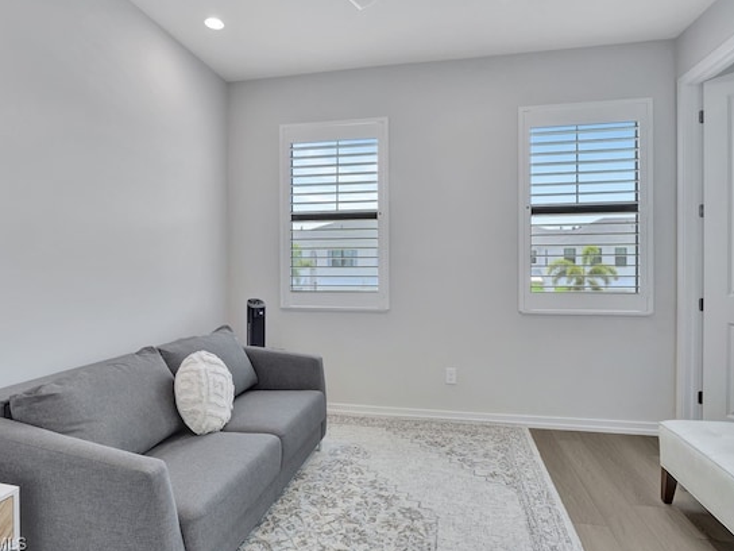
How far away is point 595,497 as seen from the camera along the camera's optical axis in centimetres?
231

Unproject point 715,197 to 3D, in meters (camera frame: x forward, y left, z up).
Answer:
(2.85, -2.33, 0.52)

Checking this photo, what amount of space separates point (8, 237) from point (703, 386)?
163 inches

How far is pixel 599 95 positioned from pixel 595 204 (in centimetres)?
82

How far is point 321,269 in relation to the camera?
11.9 ft

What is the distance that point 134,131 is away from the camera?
8.60ft

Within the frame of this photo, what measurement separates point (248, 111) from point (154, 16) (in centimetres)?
106

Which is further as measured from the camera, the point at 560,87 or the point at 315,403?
the point at 560,87

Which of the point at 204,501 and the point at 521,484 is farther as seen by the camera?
the point at 521,484

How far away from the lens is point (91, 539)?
1405 millimetres

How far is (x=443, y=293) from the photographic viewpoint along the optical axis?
11.2 feet

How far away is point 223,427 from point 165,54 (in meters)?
2.51

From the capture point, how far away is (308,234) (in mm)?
3627

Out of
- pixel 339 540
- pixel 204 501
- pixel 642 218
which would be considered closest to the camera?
pixel 204 501

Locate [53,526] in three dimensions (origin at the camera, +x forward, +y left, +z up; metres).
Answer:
(1.44, 1.05, -0.84)

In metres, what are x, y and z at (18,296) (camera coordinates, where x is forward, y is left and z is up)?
(1.94, 1.59, -0.09)

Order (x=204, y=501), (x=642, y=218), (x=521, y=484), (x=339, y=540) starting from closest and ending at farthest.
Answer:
(x=204, y=501) < (x=339, y=540) < (x=521, y=484) < (x=642, y=218)

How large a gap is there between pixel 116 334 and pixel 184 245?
2.84 feet

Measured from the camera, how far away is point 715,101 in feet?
9.39

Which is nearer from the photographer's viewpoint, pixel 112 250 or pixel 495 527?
pixel 495 527

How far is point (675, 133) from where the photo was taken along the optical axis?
3063 mm

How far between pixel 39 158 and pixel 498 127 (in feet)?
9.67

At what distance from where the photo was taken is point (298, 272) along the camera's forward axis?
3.66 m
